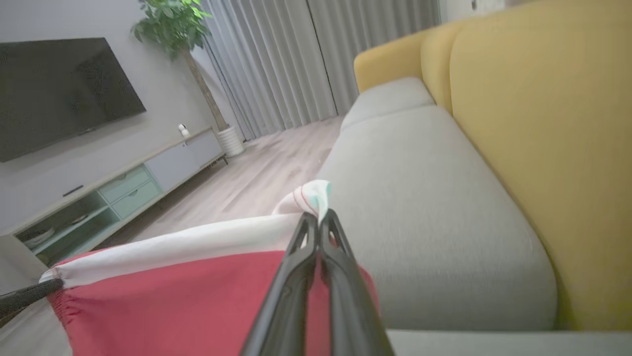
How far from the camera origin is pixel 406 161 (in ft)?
2.500

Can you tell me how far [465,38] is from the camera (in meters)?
0.892

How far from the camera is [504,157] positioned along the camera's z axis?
60.4 centimetres

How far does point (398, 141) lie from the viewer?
0.932 meters

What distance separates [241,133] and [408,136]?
11.622 ft

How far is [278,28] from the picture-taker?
10.381 ft

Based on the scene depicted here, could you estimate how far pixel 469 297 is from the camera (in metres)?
0.415

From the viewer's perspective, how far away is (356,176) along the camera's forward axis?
30.86 inches

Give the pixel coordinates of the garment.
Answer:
[172, 297]

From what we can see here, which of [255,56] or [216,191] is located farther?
[255,56]

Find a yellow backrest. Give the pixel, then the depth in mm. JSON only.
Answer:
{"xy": [543, 148], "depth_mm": 427}

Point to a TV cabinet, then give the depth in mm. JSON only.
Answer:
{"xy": [123, 183], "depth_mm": 1946}

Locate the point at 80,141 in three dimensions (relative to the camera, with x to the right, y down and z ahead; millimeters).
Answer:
(-1994, -476, 1986)

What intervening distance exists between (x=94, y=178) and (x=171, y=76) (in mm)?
1568

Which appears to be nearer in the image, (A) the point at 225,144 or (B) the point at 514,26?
(B) the point at 514,26

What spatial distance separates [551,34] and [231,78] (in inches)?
155.97

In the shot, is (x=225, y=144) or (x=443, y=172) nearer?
(x=443, y=172)

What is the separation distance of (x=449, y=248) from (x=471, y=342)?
17.7cm

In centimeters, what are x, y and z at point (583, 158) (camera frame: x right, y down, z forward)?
(38.1, -5.5, 32.8)

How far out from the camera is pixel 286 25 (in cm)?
312.6
